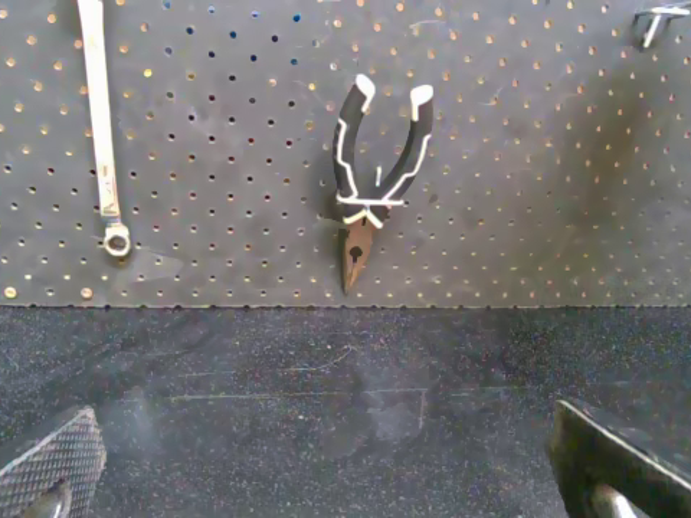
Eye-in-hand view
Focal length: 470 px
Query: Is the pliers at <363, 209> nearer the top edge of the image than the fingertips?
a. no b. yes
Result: b
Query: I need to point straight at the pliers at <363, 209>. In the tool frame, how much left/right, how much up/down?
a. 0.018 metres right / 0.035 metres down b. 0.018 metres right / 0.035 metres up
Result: a
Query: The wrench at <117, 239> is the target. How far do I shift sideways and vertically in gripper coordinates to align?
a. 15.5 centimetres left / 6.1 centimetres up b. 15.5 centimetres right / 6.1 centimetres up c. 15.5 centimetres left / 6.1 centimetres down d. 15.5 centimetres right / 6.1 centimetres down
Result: c
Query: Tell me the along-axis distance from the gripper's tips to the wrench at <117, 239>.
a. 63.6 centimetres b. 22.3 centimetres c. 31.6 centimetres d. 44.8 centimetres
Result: b
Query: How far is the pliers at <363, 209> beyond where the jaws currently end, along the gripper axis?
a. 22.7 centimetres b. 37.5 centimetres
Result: a
